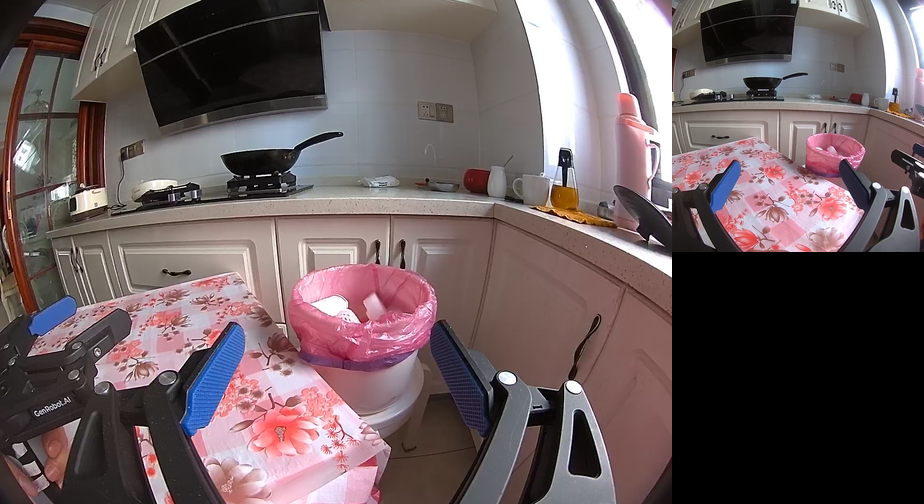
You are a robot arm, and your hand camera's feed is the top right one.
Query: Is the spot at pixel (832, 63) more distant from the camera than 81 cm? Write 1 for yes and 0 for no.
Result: 1
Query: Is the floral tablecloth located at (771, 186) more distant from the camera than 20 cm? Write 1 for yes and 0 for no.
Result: 1
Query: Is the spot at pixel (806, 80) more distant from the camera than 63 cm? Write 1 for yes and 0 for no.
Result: 1
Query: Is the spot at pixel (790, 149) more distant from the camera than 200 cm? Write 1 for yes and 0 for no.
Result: 0
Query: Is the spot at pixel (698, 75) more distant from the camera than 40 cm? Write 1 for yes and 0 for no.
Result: 1
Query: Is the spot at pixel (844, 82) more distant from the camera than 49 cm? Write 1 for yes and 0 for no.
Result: 1
